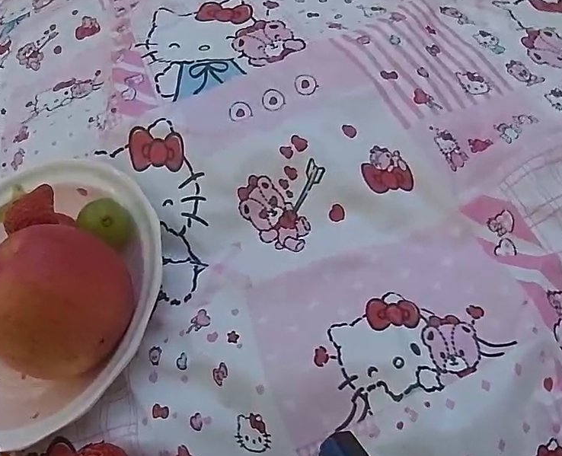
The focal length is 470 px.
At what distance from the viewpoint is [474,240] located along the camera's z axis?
0.692ft

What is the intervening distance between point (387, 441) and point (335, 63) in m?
0.225

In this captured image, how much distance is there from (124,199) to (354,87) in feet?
0.511

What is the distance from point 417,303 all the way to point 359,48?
178 mm

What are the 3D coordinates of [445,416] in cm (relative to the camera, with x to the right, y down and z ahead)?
(6.6, 6.7, 16.2)

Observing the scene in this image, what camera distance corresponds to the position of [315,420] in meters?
0.178

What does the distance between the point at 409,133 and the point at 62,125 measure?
255 millimetres

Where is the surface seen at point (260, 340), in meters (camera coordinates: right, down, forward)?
(-0.009, 0.050, 0.207)

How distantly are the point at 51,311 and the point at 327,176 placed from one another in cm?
15.6

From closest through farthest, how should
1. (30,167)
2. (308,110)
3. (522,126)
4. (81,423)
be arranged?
(81,423)
(522,126)
(308,110)
(30,167)

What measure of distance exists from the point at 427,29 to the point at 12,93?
0.370 m

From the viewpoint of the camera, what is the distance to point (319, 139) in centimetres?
26.3

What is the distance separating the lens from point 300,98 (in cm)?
28.3

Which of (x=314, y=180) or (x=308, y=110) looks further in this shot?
(x=308, y=110)

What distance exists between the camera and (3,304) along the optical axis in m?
0.183

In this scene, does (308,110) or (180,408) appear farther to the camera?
(308,110)

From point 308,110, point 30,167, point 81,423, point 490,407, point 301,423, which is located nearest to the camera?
point 490,407

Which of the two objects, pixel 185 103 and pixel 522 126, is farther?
pixel 185 103

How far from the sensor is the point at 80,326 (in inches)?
7.80

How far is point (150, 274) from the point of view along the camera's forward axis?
0.233 m

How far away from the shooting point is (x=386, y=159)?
0.808ft

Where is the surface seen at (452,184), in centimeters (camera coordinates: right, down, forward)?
(8.9, -2.5, 23.0)

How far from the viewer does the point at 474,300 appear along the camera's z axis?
0.627 ft
